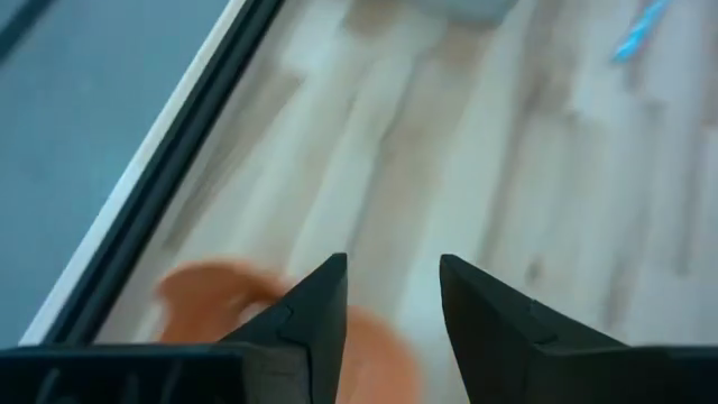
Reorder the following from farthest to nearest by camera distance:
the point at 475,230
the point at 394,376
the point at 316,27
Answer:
the point at 316,27 → the point at 475,230 → the point at 394,376

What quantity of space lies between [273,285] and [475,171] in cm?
19.1

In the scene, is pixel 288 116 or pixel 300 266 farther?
pixel 288 116

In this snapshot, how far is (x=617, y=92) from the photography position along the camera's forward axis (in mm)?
335

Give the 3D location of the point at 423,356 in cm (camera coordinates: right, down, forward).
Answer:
(4.4, 10.8, 25.9)

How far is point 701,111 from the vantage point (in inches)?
13.41

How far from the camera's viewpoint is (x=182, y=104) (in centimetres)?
26.7

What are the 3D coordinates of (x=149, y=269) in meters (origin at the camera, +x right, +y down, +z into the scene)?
(-0.148, 0.045, 0.251)

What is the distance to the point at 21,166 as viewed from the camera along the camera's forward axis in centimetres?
107.6

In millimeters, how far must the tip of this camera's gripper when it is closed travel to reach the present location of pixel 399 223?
172

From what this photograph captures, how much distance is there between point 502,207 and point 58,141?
1343 millimetres

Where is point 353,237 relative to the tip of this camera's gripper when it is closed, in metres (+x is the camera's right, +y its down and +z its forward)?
(-0.016, 0.005, 0.164)

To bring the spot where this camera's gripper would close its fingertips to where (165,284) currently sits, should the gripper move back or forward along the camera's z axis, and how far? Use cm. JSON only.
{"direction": "forward", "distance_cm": 7.0}

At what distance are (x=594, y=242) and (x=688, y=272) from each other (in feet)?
0.277

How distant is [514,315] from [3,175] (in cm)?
147.9

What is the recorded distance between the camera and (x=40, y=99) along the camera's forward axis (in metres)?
1.135

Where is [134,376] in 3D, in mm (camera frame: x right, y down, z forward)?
(-22, 17, 35)

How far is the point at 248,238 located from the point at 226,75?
12.7 cm

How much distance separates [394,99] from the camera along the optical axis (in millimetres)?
306

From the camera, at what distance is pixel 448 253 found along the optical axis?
279 mm

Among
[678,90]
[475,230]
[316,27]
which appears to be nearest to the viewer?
[475,230]

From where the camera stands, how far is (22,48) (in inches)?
45.94

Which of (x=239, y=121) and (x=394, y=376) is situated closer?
(x=394, y=376)

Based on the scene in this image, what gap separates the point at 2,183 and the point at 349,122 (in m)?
1.293

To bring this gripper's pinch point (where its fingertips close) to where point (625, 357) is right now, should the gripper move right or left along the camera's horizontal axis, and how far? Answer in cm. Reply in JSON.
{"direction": "right", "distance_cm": 2.0}

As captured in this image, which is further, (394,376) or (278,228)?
(278,228)

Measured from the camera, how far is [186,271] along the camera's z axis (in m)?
0.180
